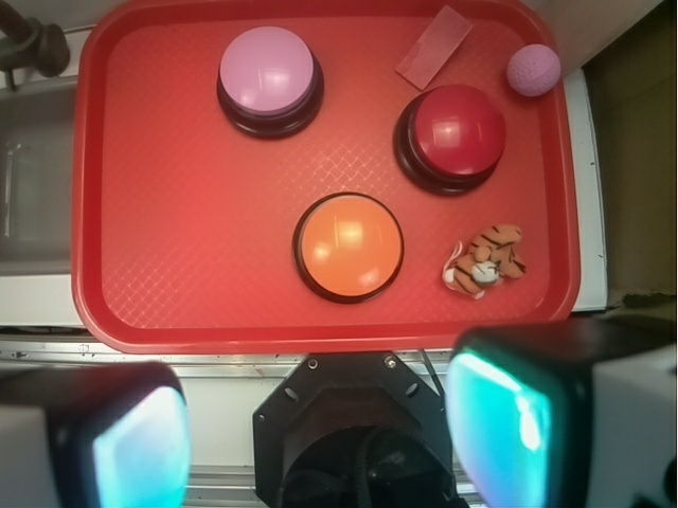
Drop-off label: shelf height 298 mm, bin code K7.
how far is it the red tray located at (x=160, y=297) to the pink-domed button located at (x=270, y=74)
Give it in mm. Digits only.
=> 197
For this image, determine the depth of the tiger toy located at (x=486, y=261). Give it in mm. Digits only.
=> 259
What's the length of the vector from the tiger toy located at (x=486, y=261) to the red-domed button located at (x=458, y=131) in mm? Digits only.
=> 100
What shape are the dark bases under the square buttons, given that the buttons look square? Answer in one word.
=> Round
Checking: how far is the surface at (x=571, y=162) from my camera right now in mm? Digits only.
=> 281
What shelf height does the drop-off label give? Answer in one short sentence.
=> The label gives a shelf height of 298 mm.
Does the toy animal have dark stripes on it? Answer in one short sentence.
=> Yes, the toy animal has dark stripes.
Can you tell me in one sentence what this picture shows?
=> A gripper's camera looks down on a tray holding three domed push buttons, a small ball, a flat translucent strip and a little toy animal.
